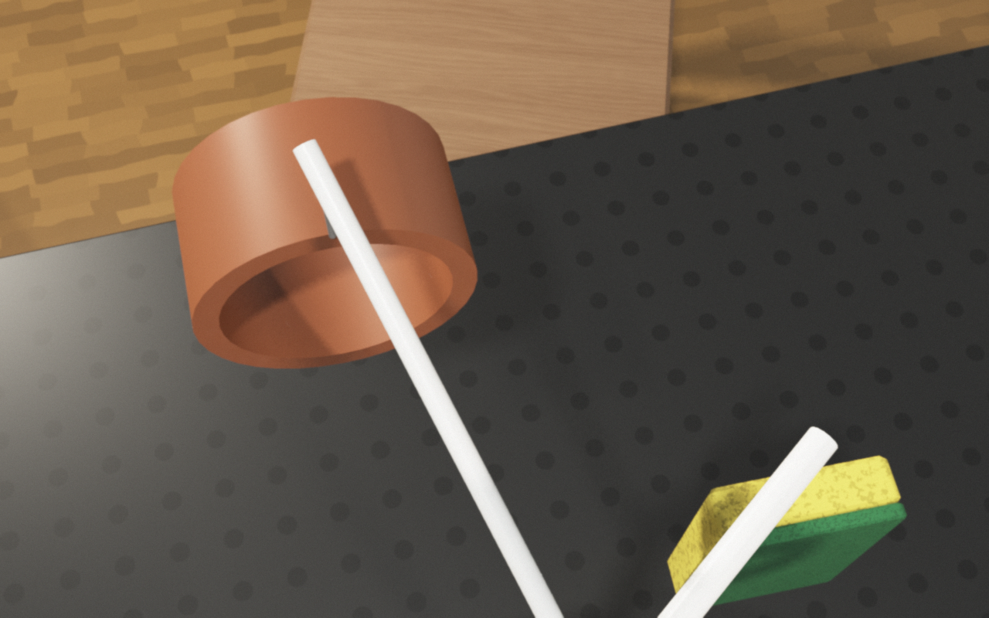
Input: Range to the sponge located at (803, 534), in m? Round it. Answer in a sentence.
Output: Looking through the camera, the sponge located at (803, 534) is about 0.44 metres away.
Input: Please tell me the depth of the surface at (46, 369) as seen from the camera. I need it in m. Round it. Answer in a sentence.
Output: The photo places the surface at (46, 369) at a depth of 0.73 metres.
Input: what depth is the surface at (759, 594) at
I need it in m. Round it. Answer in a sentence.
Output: From the viewpoint of this photo, the surface at (759, 594) is 0.53 metres away.
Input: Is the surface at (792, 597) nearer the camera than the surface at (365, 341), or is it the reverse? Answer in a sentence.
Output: The nearer to the camera, of the surface at (792, 597) and the surface at (365, 341), is the surface at (365, 341).
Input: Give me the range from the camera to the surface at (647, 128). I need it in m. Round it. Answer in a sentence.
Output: From where the picture was taken, the surface at (647, 128) is about 0.81 metres away.
